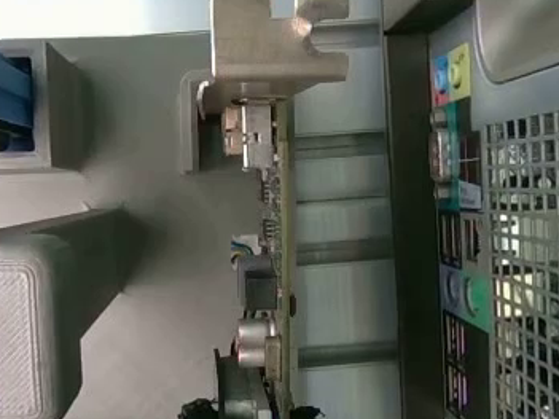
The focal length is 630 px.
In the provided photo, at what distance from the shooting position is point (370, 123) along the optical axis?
0.238m

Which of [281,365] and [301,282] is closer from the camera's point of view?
[281,365]

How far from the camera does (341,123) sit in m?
0.238

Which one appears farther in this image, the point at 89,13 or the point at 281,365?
the point at 89,13

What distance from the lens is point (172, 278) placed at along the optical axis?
0.230 m

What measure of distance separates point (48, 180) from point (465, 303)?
0.493 feet

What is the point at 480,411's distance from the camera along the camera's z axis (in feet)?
0.657

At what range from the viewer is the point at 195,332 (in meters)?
0.231

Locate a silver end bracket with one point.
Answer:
(271, 39)

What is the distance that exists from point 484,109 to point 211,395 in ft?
0.454

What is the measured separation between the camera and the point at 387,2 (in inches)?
8.50

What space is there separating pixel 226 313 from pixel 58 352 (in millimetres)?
144

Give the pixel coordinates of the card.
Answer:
(271, 225)

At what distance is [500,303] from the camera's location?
18.2 centimetres

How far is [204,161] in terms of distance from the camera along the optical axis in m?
0.196

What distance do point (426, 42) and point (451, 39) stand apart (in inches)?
0.71

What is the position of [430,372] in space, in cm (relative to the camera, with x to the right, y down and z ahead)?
(5.4, 5.9, 22.8)

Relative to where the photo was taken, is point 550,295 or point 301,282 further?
point 301,282

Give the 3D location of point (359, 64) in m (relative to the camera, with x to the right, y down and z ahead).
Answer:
(0.029, -0.053, 0.237)
